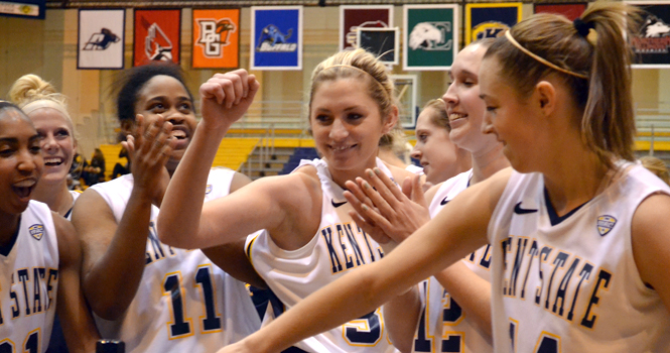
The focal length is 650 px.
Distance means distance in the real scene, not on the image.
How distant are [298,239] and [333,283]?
0.79 m

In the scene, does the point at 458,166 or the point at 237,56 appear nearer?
the point at 458,166

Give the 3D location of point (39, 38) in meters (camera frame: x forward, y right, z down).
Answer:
(15.95, -7.23, -3.37)

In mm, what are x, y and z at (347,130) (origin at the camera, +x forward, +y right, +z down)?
(2352, 44, -166)

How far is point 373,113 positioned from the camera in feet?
8.02

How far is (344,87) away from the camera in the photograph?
7.87 feet

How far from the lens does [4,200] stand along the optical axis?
7.45ft

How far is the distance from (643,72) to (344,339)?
14.0 m

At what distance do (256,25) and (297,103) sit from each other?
2.72 metres

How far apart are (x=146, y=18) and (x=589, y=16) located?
1320cm

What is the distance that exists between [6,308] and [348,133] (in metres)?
1.32

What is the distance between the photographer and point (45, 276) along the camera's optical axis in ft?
7.83

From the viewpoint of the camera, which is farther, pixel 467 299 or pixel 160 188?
pixel 160 188

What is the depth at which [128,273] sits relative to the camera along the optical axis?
7.64ft

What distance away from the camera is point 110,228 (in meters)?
2.51

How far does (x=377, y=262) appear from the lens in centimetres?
156

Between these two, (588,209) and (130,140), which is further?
(130,140)

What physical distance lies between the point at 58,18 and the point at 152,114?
14.9 metres

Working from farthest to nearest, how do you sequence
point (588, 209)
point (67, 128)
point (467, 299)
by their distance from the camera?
1. point (67, 128)
2. point (467, 299)
3. point (588, 209)

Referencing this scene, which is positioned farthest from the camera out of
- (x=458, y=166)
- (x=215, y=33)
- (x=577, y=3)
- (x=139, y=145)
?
(x=215, y=33)

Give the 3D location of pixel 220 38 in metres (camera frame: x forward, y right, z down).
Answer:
(13.74, -2.43, -2.90)

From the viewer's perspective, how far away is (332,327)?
59.7 inches

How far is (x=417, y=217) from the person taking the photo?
188cm
